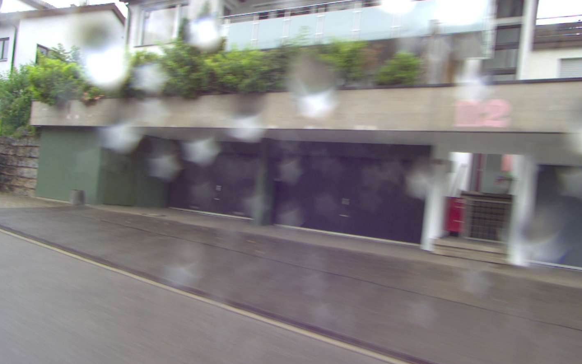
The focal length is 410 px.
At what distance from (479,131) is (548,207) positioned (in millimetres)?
2782

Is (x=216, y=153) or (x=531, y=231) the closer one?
(x=531, y=231)

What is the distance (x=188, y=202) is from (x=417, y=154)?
27.8 feet

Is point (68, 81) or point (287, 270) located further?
point (68, 81)

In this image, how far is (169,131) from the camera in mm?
12843

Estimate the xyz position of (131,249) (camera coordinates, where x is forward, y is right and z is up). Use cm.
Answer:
(754, -293, -120)

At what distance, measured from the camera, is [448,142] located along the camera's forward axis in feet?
30.4

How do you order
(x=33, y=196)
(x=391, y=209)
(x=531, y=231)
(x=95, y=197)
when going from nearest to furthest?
(x=531, y=231)
(x=391, y=209)
(x=95, y=197)
(x=33, y=196)

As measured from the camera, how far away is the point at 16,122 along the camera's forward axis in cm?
1840

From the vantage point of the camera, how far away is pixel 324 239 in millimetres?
10228

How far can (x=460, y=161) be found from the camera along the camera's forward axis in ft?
41.1

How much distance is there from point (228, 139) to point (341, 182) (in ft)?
12.8

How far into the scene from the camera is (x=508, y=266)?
325 inches

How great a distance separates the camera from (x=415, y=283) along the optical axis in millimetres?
6345

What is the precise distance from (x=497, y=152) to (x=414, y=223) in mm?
2601

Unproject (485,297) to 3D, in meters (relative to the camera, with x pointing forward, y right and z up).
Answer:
(5.82, 2.88, -1.64)

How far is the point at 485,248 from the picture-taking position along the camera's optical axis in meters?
8.73

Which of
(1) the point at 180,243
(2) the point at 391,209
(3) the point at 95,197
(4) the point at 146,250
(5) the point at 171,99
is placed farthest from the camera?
(3) the point at 95,197

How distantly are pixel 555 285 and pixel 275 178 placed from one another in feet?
25.7

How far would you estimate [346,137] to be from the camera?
10.3 meters

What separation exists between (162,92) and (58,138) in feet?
19.3

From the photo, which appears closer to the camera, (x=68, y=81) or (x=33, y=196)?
(x=68, y=81)

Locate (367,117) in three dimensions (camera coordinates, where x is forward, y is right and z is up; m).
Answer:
(8.65, 1.63, 1.32)
